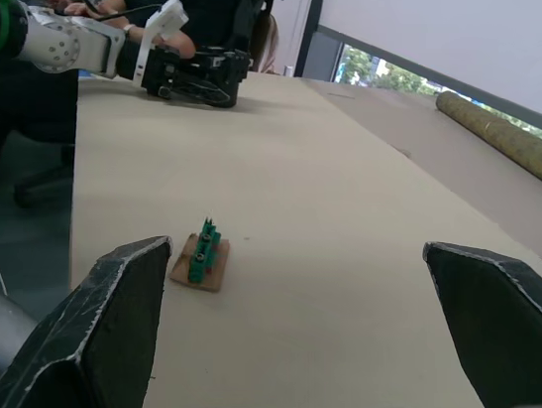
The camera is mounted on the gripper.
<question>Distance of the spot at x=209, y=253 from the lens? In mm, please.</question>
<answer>Close to 245 mm.</answer>
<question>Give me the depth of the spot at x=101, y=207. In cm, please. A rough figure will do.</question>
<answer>About 27 cm from the camera.</answer>
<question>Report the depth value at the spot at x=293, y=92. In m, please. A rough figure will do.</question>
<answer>Maybe 0.67 m.</answer>
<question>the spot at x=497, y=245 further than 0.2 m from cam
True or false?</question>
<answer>True</answer>
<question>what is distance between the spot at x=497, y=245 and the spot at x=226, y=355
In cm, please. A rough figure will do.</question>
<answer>The distance is about 27 cm.</answer>
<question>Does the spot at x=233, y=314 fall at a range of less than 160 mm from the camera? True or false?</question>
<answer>False</answer>
